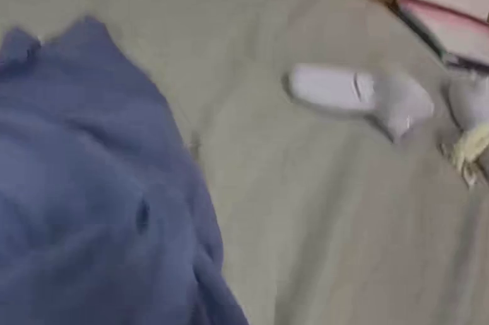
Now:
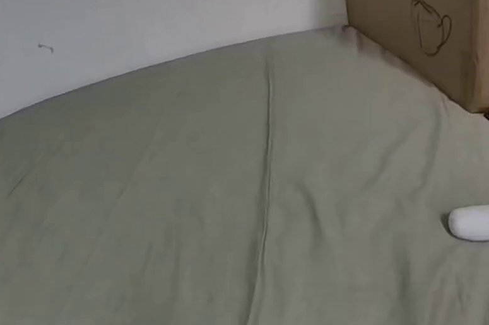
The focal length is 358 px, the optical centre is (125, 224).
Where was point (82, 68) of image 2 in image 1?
out of view
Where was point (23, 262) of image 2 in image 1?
out of view
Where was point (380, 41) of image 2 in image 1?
out of view
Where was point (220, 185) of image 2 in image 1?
[35, 34]
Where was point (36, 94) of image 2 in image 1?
out of view
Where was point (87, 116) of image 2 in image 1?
out of view
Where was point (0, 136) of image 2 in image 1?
out of view
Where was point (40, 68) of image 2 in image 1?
out of view
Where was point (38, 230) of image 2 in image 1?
out of view
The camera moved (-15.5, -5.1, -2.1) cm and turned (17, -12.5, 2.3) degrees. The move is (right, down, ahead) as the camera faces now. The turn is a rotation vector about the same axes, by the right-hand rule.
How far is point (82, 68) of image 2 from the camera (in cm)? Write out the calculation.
Match in image 1: out of view, so can't triangulate
Estimated depth ≈ 106.2 cm
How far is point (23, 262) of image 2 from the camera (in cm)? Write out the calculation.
Match in image 1: out of view, so can't triangulate
Estimated depth ≈ 51.6 cm
